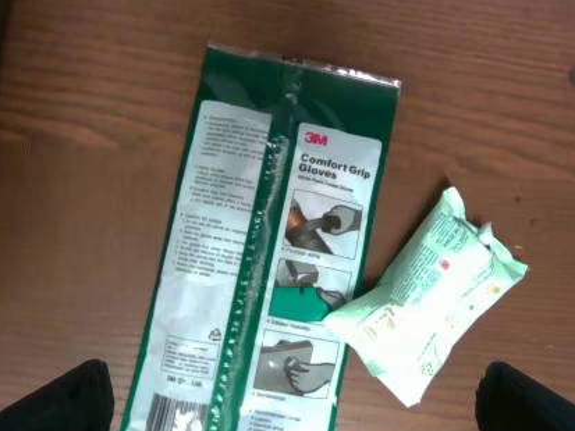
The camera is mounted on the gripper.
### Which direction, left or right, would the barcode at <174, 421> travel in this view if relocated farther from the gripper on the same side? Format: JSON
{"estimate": "left"}

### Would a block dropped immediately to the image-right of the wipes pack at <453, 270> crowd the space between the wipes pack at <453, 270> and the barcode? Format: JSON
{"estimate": "no"}

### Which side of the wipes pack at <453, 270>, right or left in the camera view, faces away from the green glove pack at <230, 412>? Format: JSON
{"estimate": "right"}

